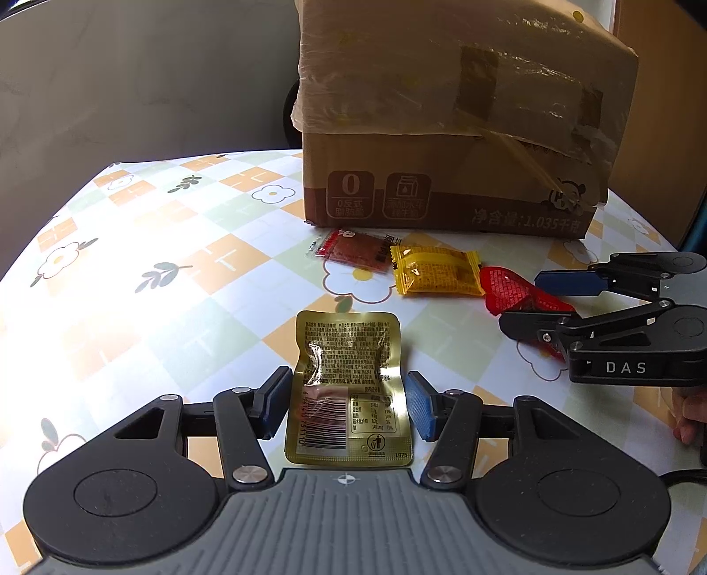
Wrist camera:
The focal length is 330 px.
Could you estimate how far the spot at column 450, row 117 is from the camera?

7.8 in

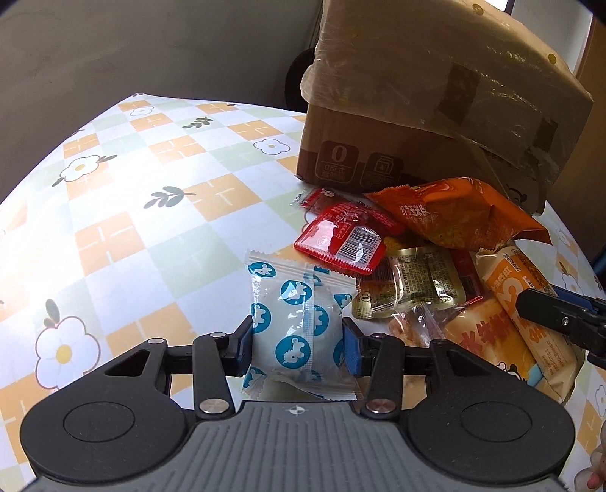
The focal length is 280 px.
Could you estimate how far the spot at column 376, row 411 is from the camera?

2.4 in

